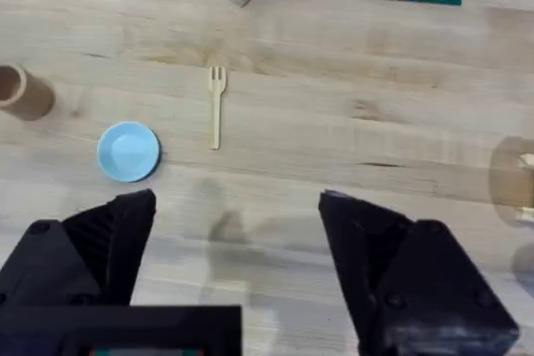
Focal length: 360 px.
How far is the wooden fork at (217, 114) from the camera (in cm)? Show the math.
Actual span ≈ 11.0 cm
Edge pixels: (217, 67), (217, 148)
Span in the image = 148 - 67 = 81 px
Depth = focal length * actual span / span in the image = 360 * 11.0 / 81 = 48.9 cm
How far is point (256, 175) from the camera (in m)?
0.463
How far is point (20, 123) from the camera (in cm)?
47.6
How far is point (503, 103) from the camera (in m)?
0.473
